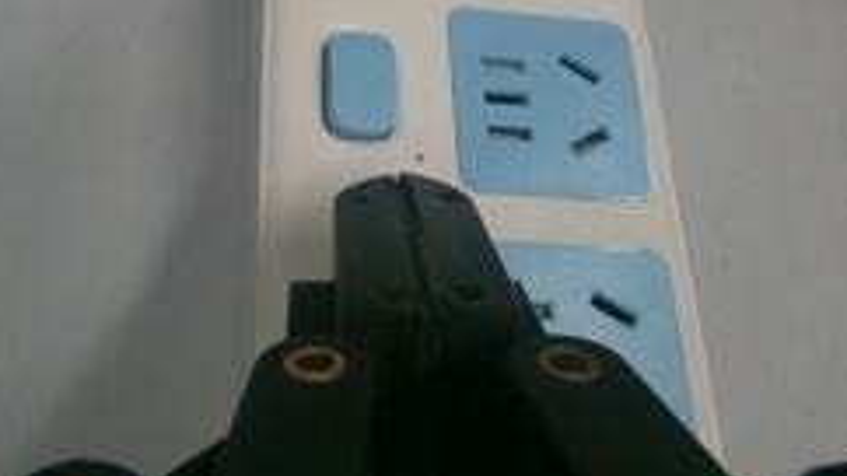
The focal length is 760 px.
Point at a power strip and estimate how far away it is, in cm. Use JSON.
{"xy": [453, 71], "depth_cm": 12.6}
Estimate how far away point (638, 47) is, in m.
0.135
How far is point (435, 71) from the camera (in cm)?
12.6
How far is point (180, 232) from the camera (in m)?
0.138
